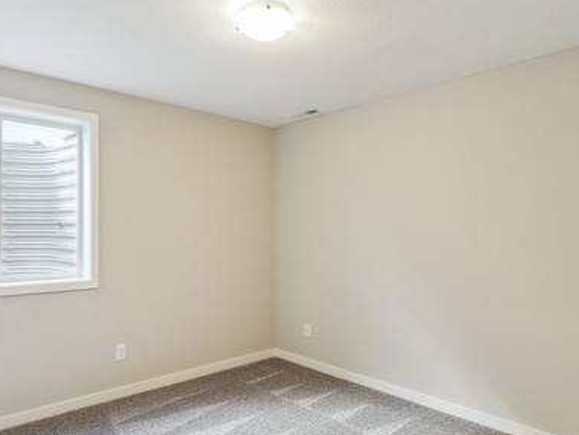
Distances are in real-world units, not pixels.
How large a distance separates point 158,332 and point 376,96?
2650 mm

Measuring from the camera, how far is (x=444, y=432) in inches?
116

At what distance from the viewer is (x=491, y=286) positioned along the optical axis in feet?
10.1

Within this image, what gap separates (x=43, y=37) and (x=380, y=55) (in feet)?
6.57

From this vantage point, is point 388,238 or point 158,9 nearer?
point 158,9

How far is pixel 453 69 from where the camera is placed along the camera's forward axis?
3081 millimetres

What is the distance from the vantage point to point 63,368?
296 centimetres

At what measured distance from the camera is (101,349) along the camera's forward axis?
3.18m

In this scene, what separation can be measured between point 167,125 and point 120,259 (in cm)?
121

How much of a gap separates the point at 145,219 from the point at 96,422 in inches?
61.1

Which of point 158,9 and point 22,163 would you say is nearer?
point 158,9

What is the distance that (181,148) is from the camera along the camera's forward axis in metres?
3.77

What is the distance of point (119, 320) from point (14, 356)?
0.77 metres

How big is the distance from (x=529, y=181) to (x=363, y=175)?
4.11 ft

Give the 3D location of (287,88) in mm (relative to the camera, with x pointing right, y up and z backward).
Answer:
(-29, 983, -3383)

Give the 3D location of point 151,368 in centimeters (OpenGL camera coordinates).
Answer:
(-117, -127, -349)

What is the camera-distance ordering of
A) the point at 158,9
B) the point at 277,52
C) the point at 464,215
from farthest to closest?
the point at 464,215 → the point at 277,52 → the point at 158,9

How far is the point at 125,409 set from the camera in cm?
304

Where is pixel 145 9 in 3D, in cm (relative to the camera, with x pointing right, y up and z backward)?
(-72, 103, -212)

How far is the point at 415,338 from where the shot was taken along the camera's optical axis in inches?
135

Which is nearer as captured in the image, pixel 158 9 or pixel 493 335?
pixel 158 9

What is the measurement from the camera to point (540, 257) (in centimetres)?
289

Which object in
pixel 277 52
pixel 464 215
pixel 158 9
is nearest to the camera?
pixel 158 9
